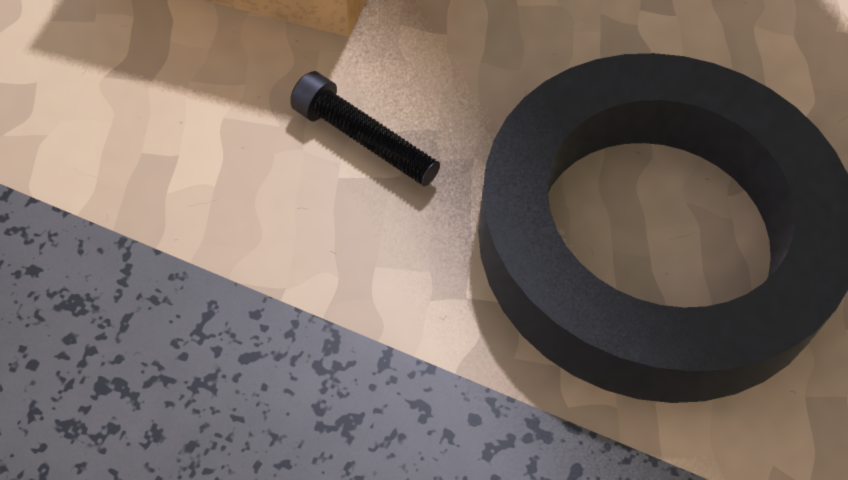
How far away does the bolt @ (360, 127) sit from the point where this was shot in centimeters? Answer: Depth: 34.2 cm.
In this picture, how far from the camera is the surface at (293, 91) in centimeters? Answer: About 34.8 cm.
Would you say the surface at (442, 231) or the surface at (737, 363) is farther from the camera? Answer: The surface at (442, 231) is more distant.
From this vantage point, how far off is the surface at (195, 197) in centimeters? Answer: Somewhere near 34.1 cm.
